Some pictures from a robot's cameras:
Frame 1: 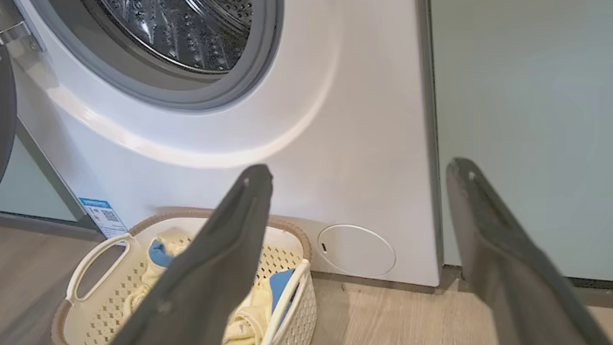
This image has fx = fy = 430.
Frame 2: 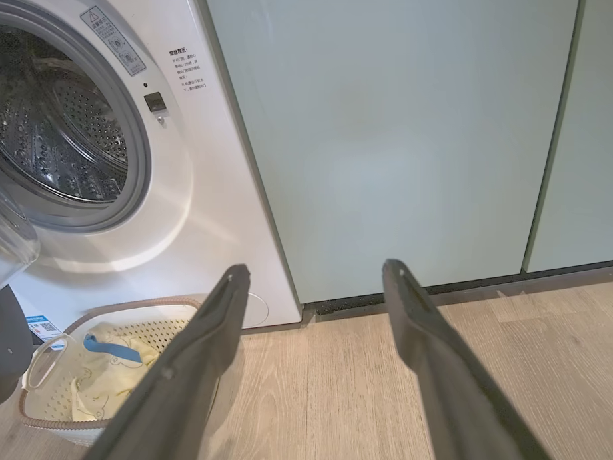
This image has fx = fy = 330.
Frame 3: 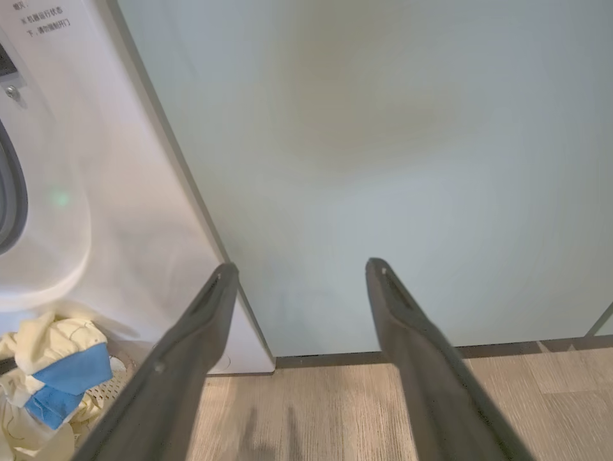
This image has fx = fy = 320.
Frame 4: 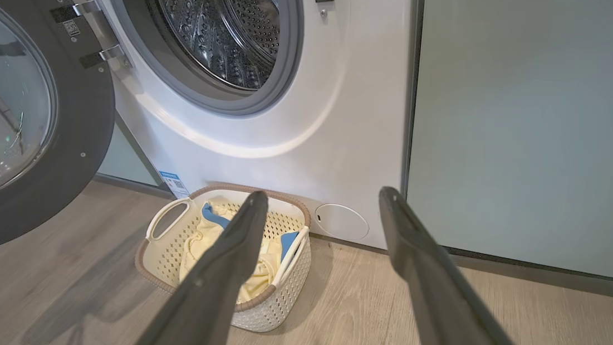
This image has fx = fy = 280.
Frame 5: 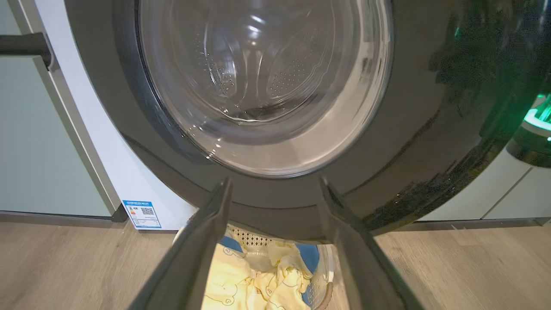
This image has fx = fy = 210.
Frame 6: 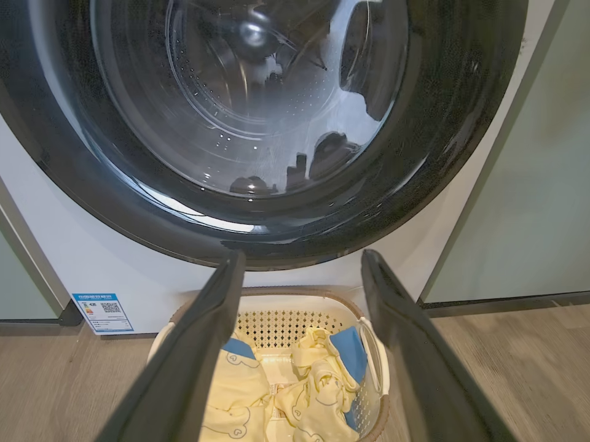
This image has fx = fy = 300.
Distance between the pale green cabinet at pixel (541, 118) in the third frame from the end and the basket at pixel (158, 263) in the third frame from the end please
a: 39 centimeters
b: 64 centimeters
b: 64 centimeters
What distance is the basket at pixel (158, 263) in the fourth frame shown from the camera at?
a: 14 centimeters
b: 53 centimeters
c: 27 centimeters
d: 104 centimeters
b: 53 centimeters
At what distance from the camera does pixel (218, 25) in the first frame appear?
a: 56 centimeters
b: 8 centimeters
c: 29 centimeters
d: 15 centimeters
a: 56 centimeters
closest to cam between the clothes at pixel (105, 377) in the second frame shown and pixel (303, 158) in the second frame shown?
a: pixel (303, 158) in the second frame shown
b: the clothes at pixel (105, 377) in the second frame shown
a: pixel (303, 158) in the second frame shown
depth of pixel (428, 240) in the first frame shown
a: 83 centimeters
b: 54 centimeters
b: 54 centimeters
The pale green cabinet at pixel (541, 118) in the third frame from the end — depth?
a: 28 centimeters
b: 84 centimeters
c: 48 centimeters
a: 28 centimeters
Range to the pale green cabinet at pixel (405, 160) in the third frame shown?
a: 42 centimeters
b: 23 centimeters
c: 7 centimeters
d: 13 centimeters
b: 23 centimeters
